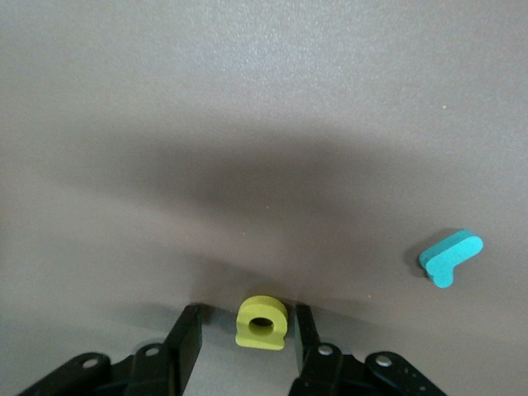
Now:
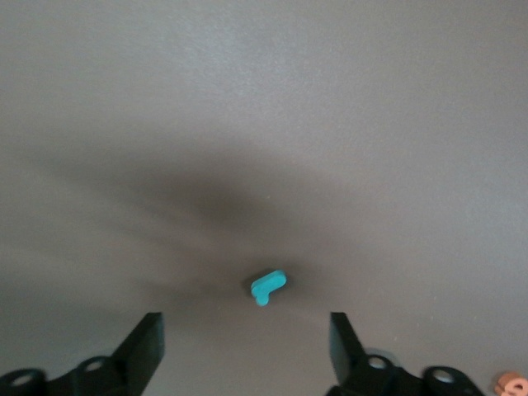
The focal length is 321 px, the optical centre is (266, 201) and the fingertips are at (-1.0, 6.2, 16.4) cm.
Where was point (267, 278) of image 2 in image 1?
[449, 244]
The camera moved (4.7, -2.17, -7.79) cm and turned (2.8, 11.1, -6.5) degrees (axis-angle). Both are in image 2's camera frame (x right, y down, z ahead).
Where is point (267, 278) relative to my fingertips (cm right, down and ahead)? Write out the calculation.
Same point in image 1: (449, 244)
Lens distortion: small
Corrected for the turn = (449, 244) rotated by (-2.8, -11.1, 6.5) degrees = (369, 272)
Disparity in x = 369 - 267 = 102 px
Pixels from centre = 369 - 266 = 103 px
Depth = (focal length * move right - pixels from centre * move ahead) / disparity = (321 * 4.7 - 103 * (-7.79)) / 102 = (1508.7 - (-802.37)) / 102 = 2311.07 / 102 = 22.7 cm
Right of the camera = (x - centre x) * depth / focal length = (267 - 266) * 22.7 / 321 = 0.1 cm
Down from the camera = (y - centre y) * depth / focal length = (278 - 201) * 22.7 / 321 = 5.4 cm
Offset = (right, down, depth) - fingertips = (0.1, 5.4, 22.7) - (-1.0, 6.2, 16.4) = (1.1, -0.8, 6.3) cm
Between the fingers? no
